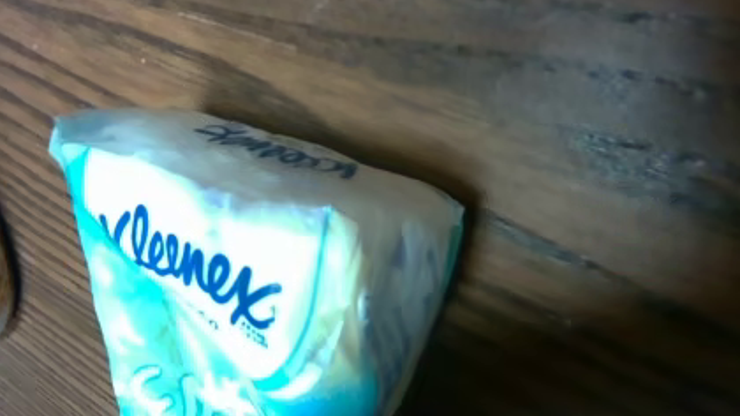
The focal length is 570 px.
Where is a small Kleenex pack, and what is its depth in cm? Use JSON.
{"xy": [268, 251], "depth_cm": 6.5}
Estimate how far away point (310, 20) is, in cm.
8.3
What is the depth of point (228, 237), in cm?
6.7
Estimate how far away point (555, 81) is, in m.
0.069
